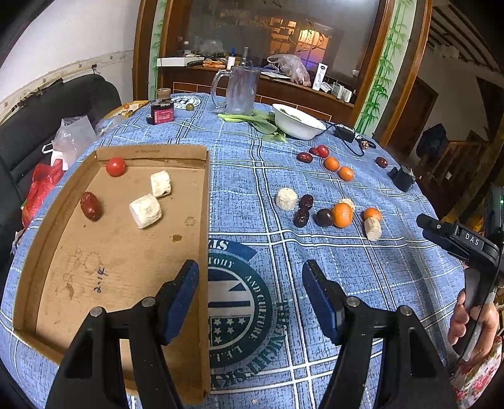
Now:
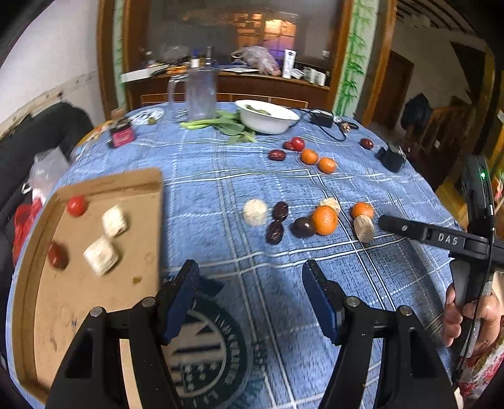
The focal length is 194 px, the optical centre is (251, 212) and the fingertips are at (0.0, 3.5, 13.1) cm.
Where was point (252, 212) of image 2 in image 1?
[285, 198]
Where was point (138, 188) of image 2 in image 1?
[180, 162]
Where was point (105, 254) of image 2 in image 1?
[152, 209]
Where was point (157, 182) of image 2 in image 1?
[202, 160]
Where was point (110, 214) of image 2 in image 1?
[158, 176]
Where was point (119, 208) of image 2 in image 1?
[167, 173]
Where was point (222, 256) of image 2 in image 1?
[256, 229]
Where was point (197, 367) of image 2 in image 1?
[226, 321]
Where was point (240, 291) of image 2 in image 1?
[270, 259]
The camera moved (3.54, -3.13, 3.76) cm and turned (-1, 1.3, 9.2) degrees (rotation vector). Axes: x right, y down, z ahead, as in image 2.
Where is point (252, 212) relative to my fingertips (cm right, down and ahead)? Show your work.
Same point in image 1: (285, 198)
Lens distortion: small
With the camera's turn undone = (285, 198) rotated by (1, -1.3, -9.2) degrees = (278, 190)
Shift in x = 278 - 252 = 26 px
Pixels from centre = 278 - 251 = 27 px
Depth = (focal length · move right - pixels from centre · move ahead) / shift = (194 · 3.54 - 27 · 3.76) / 26 = (686.76 - 101.52) / 26 = 585.24 / 26 = 22.5 cm
Right of the camera = (x - centre x) · depth / focal length = (252 - 251) · 22.5 / 194 = 0.1 cm
Down from the camera = (y - centre y) · depth / focal length = (212 - 212) · 22.5 / 194 = 0.0 cm
From the fingertips = (right, down, depth) - fingertips = (0.1, 0.0, 22.5) - (0.0, 3.5, 13.1) = (0.1, -3.5, 9.4) cm
Would the fingertips close on that exact spot? no
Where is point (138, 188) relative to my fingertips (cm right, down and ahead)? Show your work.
Same point in image 1: (180, 162)
Lens distortion: too large to triangulate
Estimated depth ≈ 24.4 cm
Right of the camera ≈ -16.3 cm
Down from the camera ≈ -3.3 cm
From the fingertips = (right, down, depth) - fingertips = (-16.3, -3.3, 24.4) - (0.0, 3.5, 13.1) = (-16.3, -6.8, 11.3) cm
Would the fingertips close on that exact spot? no
